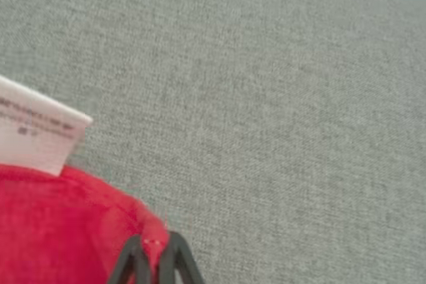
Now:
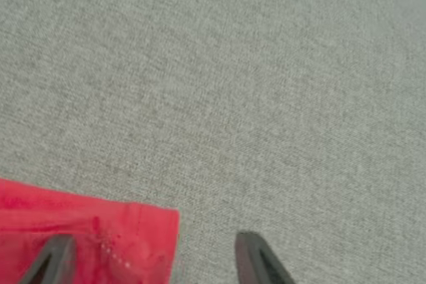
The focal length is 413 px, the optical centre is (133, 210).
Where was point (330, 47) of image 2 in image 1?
[358, 129]
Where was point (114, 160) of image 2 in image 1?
out of view
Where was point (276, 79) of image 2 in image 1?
[296, 193]
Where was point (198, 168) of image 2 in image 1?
out of view
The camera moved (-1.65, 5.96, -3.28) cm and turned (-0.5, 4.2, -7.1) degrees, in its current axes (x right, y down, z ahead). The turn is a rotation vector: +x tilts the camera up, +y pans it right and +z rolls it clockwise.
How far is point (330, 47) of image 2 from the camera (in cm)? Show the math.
Same point in image 1: (358, 129)
Lens distortion: small
With the camera's turn undone = (358, 129) rotated by (0.5, -4.2, 7.1) degrees = (329, 154)
Disparity in y = 154 - 47 = 107 px
Pixels from centre = 154 - 210 = -56 px
Depth = (focal length · move down - pixels from centre · move ahead) / disparity = (413 · 5.96 - (-56) · (-3.28)) / 107 = (2461.48 - 183.68) / 107 = 2277.8 / 107 = 21.3 cm
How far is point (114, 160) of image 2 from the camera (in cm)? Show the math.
Same point in image 1: out of view, so can't triangulate
Depth by eye ≈ 15.3 cm
